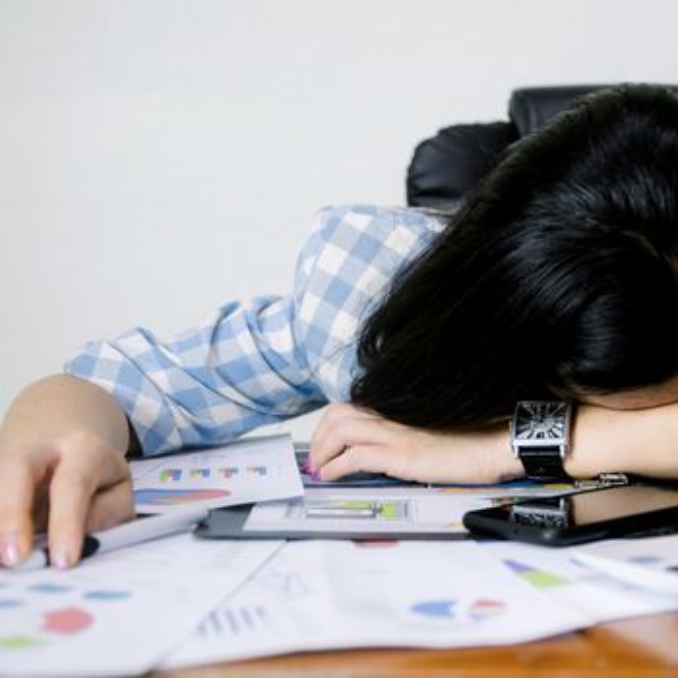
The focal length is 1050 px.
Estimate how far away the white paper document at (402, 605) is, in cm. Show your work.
Edge pixels: (172, 653), (590, 623)
Physical size ≈ 20.5 cm
Size in pixels = sqrt((590 - 172)^2 + (653 - 623)^2) = 419 px
Distance = focal length * physical size / size in pixels = 1050 * 20.5 / 419 = 51.4 cm
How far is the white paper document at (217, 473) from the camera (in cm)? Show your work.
Edge pixels: (132, 486), (298, 466)
Physical size ≈ 13.8 cm
Size in pixels = sqrt((298 - 132)^2 + (486 - 466)^2) = 167 px
Distance = focal length * physical size / size in pixels = 1050 * 13.8 / 167 = 86.8 cm
